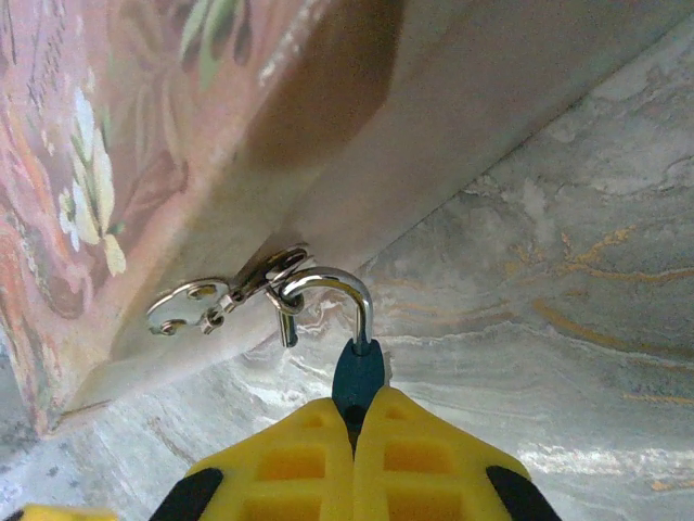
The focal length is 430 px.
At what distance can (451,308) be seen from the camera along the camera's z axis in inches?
5.01

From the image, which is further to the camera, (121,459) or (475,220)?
(121,459)

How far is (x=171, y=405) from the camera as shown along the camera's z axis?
0.28m

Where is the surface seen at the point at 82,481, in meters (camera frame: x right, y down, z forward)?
(-0.319, 0.265, 0.502)

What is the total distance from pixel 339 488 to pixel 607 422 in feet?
0.26

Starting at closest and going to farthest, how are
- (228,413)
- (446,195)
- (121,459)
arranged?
(446,195) → (228,413) → (121,459)

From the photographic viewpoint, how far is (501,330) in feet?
0.39

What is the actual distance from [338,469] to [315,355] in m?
0.11

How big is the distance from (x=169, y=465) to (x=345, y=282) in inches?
11.13

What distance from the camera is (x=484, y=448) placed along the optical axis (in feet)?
0.23

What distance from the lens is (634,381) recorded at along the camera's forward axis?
0.10 metres

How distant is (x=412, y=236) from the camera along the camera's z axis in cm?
13.2

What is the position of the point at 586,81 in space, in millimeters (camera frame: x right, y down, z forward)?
(50, -37, 88)

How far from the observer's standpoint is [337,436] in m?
0.07

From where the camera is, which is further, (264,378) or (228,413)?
(228,413)

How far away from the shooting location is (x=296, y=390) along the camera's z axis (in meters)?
0.19

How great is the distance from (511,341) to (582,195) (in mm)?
43

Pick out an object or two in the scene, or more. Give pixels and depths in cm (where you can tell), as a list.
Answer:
- pink box (163, 130)
- padlock (356, 372): 9.8 cm
